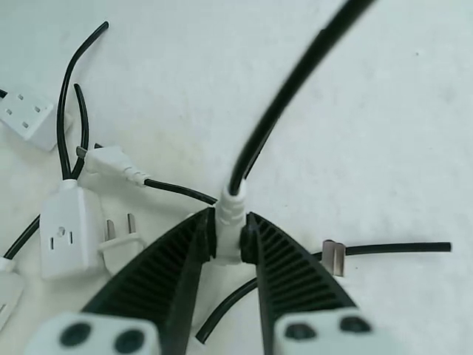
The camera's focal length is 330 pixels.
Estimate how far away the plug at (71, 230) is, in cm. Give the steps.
Actual size ≈ 5.5 cm
Endpoints: (69, 179), (74, 275)
Size in pixels = √((74 - 69)² + (275 - 179)²) = 96 px
Depth = focal length · actual size / size in pixels = 330 · 5.5 / 96 = 18.9 cm
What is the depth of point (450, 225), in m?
0.16
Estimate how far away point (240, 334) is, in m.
0.17
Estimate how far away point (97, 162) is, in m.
0.20
